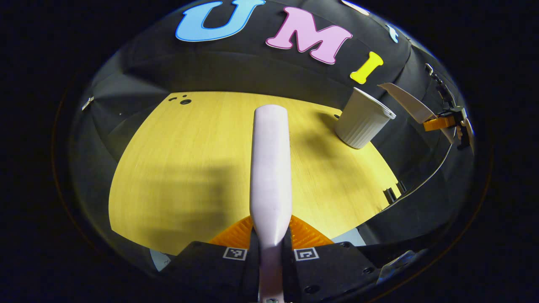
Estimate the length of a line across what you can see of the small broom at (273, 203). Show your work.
Real size ≈ 3.5 cm
Opposite edges: (249, 203), (292, 203)
Size in the image = 292 − 249 = 43 px
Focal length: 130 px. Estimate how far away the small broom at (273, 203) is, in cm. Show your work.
Depth = focal length × real size ÷ size in the image = 130 × 3.5 ÷ 43 = 10.6 cm
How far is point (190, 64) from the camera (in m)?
0.436
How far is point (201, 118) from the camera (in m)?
0.462
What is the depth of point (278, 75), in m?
0.597
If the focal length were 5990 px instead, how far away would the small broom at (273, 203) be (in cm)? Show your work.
Depth = focal length × real size ÷ size in the image = 5990 × 3.5 ÷ 43 = 487.6 cm
